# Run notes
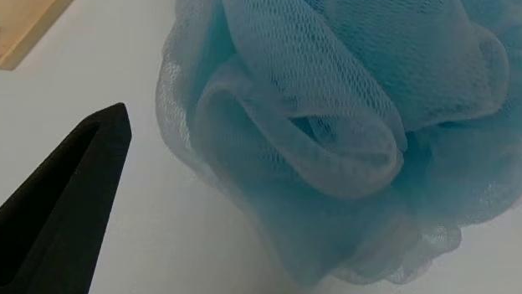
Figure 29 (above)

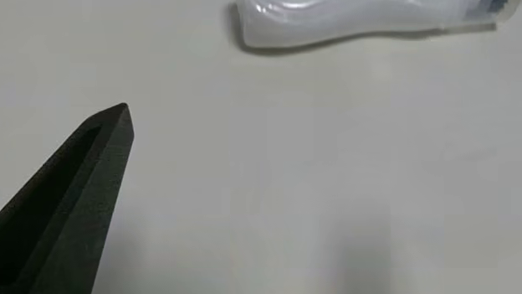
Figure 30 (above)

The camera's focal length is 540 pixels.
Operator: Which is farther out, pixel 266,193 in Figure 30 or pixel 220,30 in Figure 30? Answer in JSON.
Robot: {"result": "pixel 220,30 in Figure 30"}
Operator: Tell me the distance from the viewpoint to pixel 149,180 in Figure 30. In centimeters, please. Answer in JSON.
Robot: {"result_cm": 24.4}
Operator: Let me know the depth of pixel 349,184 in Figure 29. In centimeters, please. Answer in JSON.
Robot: {"result_cm": 15.9}
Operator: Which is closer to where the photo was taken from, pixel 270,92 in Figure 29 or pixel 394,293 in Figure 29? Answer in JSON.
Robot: {"result": "pixel 270,92 in Figure 29"}
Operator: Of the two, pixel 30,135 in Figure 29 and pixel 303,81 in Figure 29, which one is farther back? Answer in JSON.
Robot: {"result": "pixel 30,135 in Figure 29"}
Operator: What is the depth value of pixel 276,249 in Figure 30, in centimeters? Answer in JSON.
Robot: {"result_cm": 22.4}
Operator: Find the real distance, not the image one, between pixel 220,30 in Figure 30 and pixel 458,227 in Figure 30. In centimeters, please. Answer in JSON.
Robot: {"result_cm": 16.5}
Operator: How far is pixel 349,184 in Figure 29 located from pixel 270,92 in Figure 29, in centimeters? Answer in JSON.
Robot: {"result_cm": 3.6}
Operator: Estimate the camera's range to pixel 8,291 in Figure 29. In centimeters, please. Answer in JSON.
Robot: {"result_cm": 7.2}
